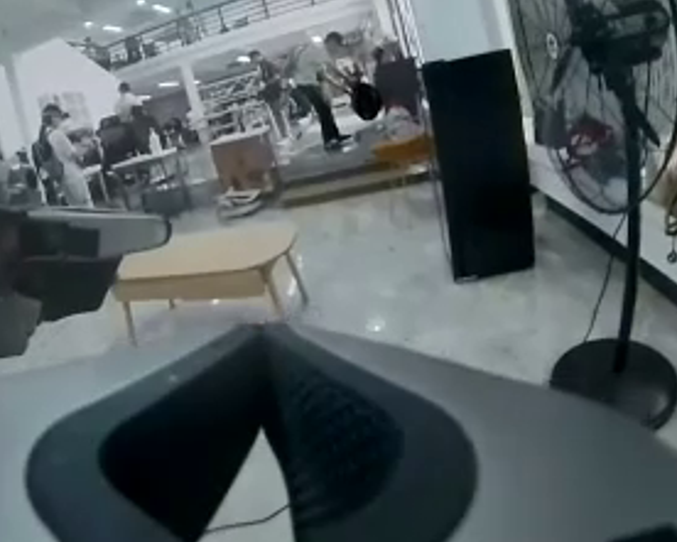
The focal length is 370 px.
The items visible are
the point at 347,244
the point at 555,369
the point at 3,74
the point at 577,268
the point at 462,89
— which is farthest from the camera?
the point at 3,74

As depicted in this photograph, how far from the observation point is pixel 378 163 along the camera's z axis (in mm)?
3668

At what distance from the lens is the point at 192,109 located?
4128 millimetres

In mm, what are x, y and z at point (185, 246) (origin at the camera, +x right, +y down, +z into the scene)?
(-776, -95, 1806)

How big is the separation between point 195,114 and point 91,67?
1.706 m

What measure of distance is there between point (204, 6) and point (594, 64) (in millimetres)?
4935

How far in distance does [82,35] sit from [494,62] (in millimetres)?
5258

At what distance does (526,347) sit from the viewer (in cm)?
143.5

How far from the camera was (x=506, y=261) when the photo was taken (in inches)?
71.96

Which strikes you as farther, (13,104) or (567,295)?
(13,104)

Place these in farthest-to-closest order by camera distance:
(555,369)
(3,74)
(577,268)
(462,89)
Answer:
(3,74)
(577,268)
(462,89)
(555,369)

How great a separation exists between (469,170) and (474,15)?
167.3 centimetres

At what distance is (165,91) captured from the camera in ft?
13.222

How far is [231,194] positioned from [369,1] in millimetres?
3293

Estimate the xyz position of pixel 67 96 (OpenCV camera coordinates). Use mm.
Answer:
(-3585, -2089, 3627)

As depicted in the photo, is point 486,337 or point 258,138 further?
point 258,138

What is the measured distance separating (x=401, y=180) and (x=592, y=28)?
287.0 centimetres

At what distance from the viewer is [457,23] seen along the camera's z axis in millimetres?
2683

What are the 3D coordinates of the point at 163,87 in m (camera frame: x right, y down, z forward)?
(-2.308, -2.338, 4.043)

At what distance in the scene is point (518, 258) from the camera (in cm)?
181.7

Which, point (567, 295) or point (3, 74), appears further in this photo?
point (3, 74)

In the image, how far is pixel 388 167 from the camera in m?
3.576

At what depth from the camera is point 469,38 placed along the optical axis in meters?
2.574
